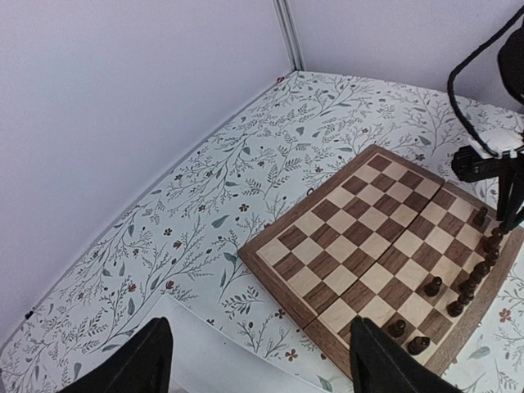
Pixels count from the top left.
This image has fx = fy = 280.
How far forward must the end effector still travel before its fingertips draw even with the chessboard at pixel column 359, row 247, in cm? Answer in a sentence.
To be level with the chessboard at pixel column 359, row 247, the gripper must still advance 20.0 centimetres.
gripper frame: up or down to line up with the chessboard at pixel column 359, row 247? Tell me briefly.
Move the gripper down.
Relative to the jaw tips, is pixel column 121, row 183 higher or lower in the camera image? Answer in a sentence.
In the camera image, pixel column 121, row 183 appears higher than the jaw tips.
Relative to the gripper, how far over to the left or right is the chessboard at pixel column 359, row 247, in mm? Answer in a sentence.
Compared with the fingertips, the chessboard at pixel column 359, row 247 sits off to the side by 120 millimetres right.
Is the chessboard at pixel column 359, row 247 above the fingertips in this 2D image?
Yes.
